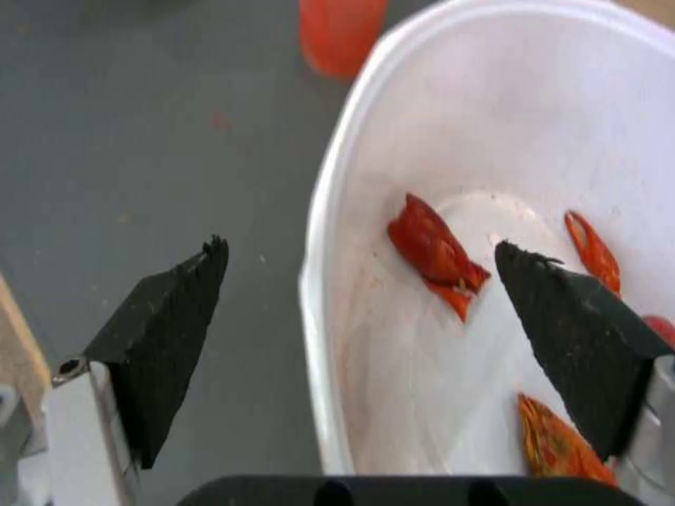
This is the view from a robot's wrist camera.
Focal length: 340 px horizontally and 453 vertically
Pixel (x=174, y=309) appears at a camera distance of 8.8 centimeters.
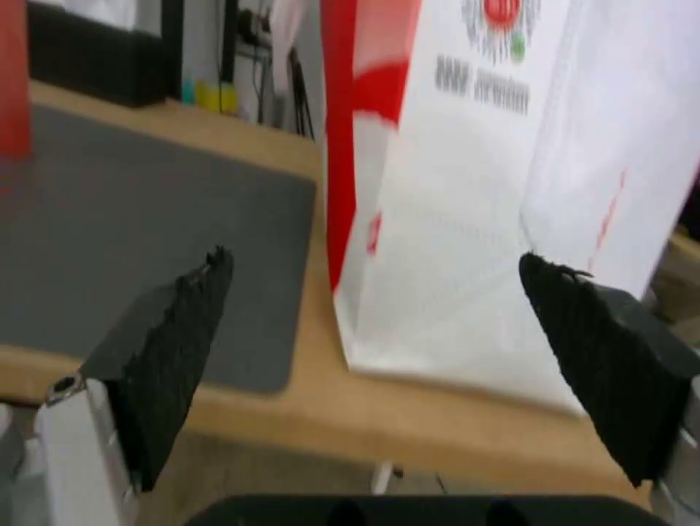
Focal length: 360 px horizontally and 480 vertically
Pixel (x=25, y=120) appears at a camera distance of 37.2 centimeters.
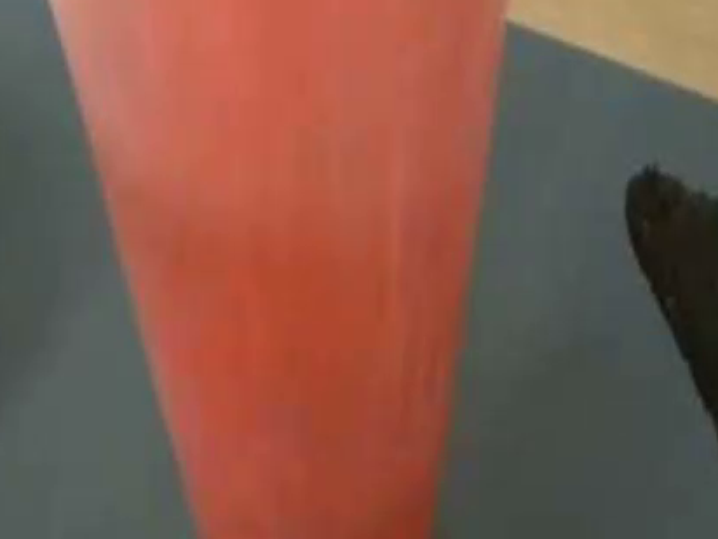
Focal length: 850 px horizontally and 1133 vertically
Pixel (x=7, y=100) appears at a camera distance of 30.3 centimeters.
